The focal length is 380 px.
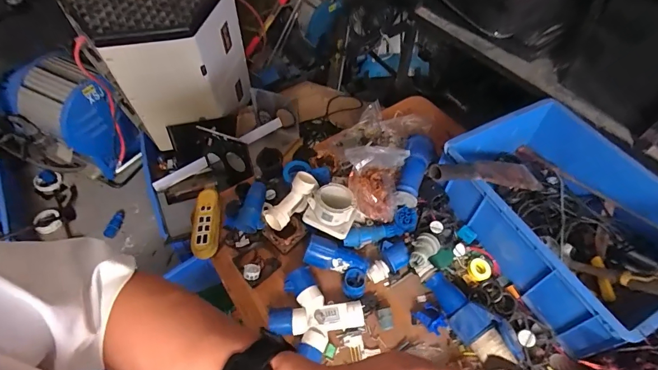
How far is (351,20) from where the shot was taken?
1727 mm

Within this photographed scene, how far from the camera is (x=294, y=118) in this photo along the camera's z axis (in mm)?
1455

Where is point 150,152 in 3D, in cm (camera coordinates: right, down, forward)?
(-75.0, -13.9, 158.4)

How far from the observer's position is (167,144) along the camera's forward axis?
1.479 metres

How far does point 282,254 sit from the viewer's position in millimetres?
866

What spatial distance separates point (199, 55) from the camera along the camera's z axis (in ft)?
3.806

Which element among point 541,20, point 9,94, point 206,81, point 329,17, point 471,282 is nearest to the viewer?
point 471,282

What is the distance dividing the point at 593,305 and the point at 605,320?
2.7 centimetres

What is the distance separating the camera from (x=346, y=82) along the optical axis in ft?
6.097

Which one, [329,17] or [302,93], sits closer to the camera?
[302,93]

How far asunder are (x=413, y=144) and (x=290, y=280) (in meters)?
0.466

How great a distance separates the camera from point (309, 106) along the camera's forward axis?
1541mm

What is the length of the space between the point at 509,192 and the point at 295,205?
0.516m

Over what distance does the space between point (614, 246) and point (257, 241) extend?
2.673 feet

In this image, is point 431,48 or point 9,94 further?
point 431,48

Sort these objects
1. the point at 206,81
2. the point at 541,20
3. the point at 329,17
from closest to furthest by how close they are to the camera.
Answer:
the point at 541,20
the point at 206,81
the point at 329,17

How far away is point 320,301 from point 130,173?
1.334m

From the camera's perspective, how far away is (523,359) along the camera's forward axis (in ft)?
2.409

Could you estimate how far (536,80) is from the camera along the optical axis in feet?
3.265

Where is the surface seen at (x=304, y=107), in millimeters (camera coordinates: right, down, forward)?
(-103, -320, 1543)

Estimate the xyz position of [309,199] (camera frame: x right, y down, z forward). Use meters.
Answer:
(-0.046, 0.032, 0.870)

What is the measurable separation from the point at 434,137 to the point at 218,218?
2.246 ft

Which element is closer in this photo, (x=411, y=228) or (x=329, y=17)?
(x=411, y=228)
